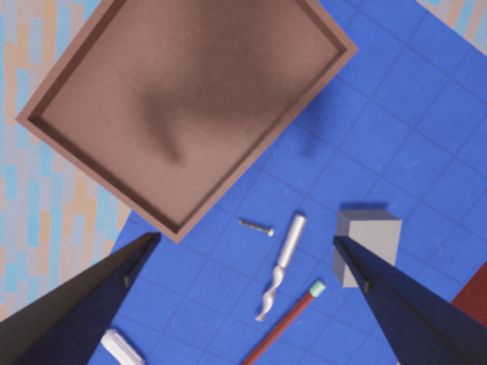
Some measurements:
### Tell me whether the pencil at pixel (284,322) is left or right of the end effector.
right

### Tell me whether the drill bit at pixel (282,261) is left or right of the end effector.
right

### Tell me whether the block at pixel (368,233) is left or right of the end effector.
right

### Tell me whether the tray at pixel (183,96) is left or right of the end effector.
left

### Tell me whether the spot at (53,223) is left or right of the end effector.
left

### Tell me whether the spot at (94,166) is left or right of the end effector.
left

